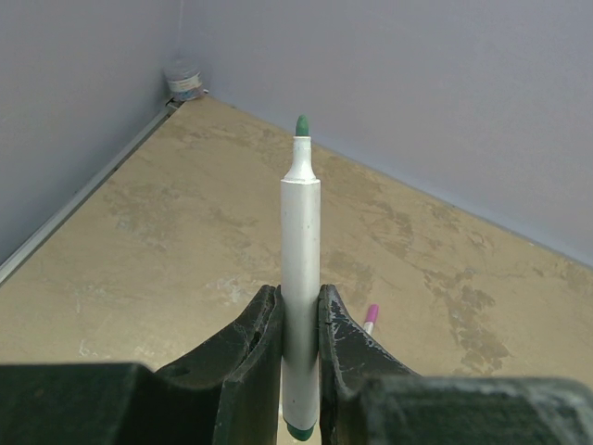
Now determine: the point at column 15, row 76 or the point at column 465, row 54, which is farther from the camera?
point at column 465, row 54
How much extra distance from the camera does the point at column 321, row 95 have compared with the point at column 16, row 378 (mm)? Roughly is fine. Leave out the unit.
660
Can you tell how much farther the camera is from the point at column 293, row 89 than from the point at column 258, row 205 (mm)? Roughly is fine. Leave out the unit.
98
What's the camera's distance to the point at column 295, row 395 (mm)? Roughly is fine. Leave out the unit.
130
Distance from the point at column 293, row 89 to the point at column 16, row 378 (mm)? Roughly is fine. Leave out the unit.
712
How long would a straight line from the point at column 321, row 95 to the point at column 15, row 76 be (mm)? Roughly is fine. Leave out the unit.
438
